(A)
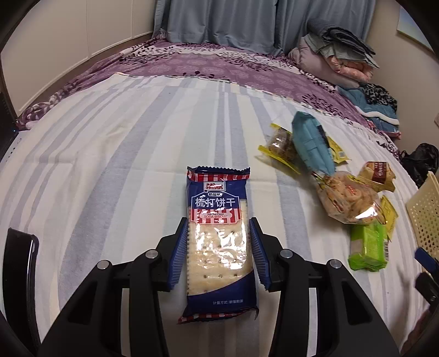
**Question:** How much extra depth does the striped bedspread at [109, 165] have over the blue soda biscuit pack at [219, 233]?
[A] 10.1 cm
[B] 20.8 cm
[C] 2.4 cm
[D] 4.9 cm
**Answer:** [D]

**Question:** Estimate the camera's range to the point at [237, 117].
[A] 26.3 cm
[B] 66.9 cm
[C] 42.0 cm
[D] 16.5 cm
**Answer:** [A]

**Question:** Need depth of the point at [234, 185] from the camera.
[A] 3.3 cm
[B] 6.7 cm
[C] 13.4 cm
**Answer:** [C]

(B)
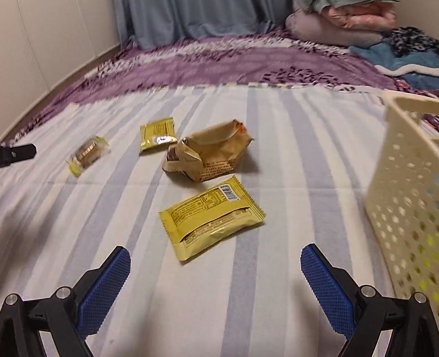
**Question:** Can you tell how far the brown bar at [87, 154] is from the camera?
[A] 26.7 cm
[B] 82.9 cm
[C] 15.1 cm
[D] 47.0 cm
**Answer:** [A]

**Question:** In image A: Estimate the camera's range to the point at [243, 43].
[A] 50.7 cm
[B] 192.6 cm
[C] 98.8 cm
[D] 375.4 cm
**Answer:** [C]

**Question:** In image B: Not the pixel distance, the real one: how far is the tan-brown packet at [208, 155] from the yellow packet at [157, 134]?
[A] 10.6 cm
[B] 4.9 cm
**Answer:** [A]

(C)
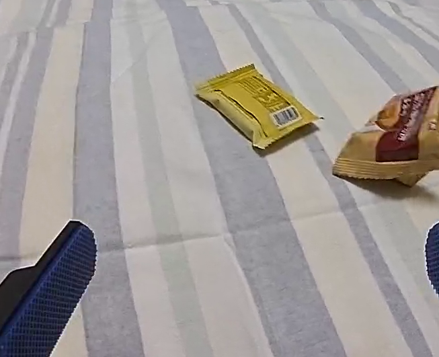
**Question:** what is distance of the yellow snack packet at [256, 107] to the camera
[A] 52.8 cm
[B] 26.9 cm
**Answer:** [B]

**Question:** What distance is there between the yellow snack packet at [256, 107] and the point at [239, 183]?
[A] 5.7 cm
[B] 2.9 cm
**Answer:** [A]

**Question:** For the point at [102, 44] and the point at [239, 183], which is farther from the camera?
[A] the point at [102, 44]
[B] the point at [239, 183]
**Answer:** [A]

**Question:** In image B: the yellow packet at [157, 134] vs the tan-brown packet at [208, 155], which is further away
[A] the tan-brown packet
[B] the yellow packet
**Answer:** [B]

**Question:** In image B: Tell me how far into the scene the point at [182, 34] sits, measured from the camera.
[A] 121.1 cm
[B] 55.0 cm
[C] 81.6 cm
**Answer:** [A]

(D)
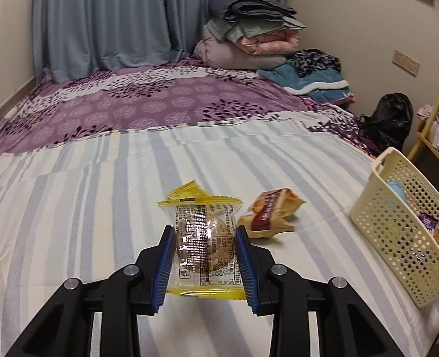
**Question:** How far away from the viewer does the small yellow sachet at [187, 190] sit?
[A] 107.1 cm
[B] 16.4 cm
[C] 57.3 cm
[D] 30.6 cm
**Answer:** [D]

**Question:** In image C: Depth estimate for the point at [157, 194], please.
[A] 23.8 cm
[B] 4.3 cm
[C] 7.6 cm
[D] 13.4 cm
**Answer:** [A]

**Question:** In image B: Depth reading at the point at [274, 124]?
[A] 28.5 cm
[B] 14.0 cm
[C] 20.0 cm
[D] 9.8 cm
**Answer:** [A]

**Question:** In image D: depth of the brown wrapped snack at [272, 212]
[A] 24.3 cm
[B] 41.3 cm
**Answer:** [A]

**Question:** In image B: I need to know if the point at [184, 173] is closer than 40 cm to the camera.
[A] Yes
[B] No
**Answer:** [A]

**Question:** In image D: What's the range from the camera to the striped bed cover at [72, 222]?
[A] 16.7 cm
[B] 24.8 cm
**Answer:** [B]

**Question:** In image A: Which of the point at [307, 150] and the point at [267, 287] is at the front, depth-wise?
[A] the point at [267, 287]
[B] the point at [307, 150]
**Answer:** [A]

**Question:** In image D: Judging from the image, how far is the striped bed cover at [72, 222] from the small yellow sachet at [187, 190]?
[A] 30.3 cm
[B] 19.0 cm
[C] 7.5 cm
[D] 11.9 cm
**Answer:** [B]

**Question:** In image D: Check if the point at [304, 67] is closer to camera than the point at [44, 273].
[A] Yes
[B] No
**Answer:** [B]

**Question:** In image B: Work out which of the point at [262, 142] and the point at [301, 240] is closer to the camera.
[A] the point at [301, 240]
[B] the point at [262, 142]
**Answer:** [A]

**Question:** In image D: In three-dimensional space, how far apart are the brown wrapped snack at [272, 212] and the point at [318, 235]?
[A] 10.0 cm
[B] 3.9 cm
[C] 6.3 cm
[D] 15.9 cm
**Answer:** [A]

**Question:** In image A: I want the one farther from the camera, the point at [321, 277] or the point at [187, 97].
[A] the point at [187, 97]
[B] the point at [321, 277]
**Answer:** [A]

